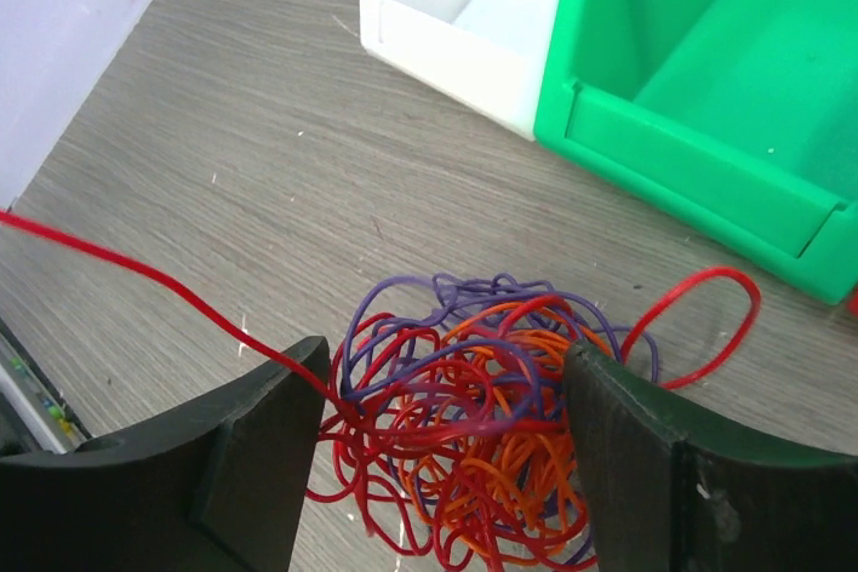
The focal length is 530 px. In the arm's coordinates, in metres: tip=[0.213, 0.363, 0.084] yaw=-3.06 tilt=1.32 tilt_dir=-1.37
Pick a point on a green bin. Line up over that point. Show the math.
Green bin: at (767, 106)
Spot straight below the gripper: (519, 398)
Error right in the image ≈ 0.110 m
Error up in the image ≈ 0.102 m
Image right, in the arm's axes = (cos(yaw), sin(yaw)) = (cos(-3.06), sin(-3.06)) = (-0.997, -0.082)
Image up, in the arm's axes = (-sin(yaw), cos(yaw)) = (0.082, -0.997)
Move = error right * image right + error up * image up = 0.110 * (-0.997, -0.082) + 0.102 * (0.082, -0.997) = (-0.101, -0.111) m
Target = tip + move = (0.213, 0.363) + (-0.101, -0.111) = (0.112, 0.252) m
Distance to move = sqrt((-0.101)^2 + (-0.111)^2) = 0.150 m
Lined up already (within 0.02 m)? 0.150 >= 0.02, so no
